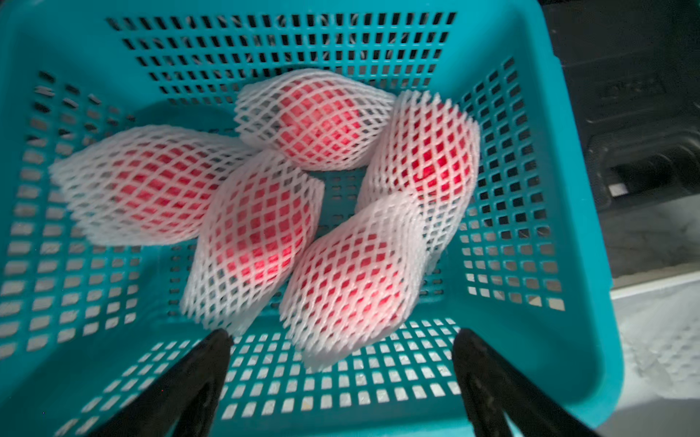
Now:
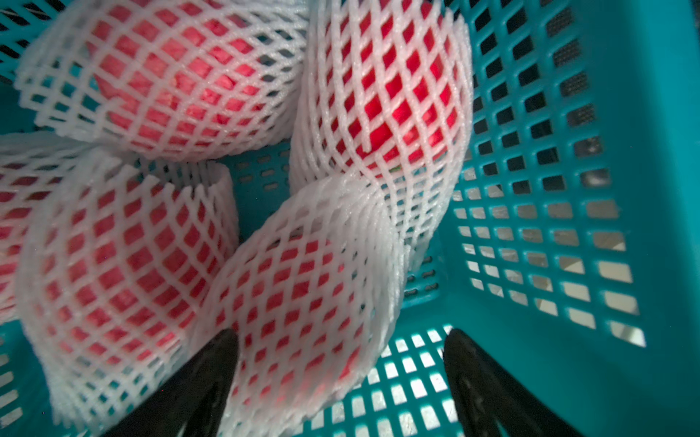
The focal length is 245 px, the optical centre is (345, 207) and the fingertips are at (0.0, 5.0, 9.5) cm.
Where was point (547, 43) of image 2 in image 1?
[518, 143]
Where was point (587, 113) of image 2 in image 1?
[536, 181]
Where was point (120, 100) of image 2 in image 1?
[293, 127]
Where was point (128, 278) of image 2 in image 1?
[262, 226]
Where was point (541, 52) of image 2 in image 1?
[515, 147]
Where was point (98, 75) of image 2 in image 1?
[287, 113]
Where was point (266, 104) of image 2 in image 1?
[359, 144]
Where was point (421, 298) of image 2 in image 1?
[430, 299]
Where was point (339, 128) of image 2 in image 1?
[406, 162]
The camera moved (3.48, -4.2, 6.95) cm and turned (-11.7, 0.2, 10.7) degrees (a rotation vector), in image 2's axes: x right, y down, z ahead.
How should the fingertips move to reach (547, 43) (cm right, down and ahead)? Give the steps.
Same point in image 1: (518, 143)
Lens distortion: small
Without the rotation = (518, 143) rotated by (11.7, -0.2, -10.7) degrees = (512, 51)
Parallax in x = 512 - 547 = -35 px
Pixels from centre = 512 - 345 = 167 px
Depth = (focal length * move right - pixels from centre * move ahead) / parallax = (245 * 3.48 - 167 * 6.95) / (-35) = (852.6 - 1160.65) / (-35) = -308.05 / (-35) = 8.8 cm
Right of the camera ~ 7.3 cm
Down from the camera ~ -5.5 cm
From the fingertips = (right, down, depth) - fingertips = (7.3, -5.5, 8.8) - (0.0, 5.0, 9.5) = (7.3, -10.5, -0.7) cm
Between the fingers? no
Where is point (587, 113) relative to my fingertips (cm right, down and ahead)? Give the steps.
Same point in image 1: (536, 181)
Lens distortion: small
Without the rotation = (536, 181) rotated by (11.7, -0.2, -10.7) degrees = (533, 91)
Parallax in x = 533 - 587 = -54 px
Pixels from centre = 533 - 345 = 188 px
Depth = (focal length * move right - pixels from centre * move ahead) / parallax = (245 * 3.48 - 188 * 6.95) / (-54) = (852.6 - 1306.6) / (-54) = -454 / (-54) = 8.4 cm
Right of the camera ~ 8.3 cm
Down from the camera ~ -3.0 cm
From the fingertips = (right, down, depth) - fingertips = (8.3, -3.0, 8.4) - (0.0, 5.0, 9.5) = (8.3, -8.0, -1.1) cm
Between the fingers? no
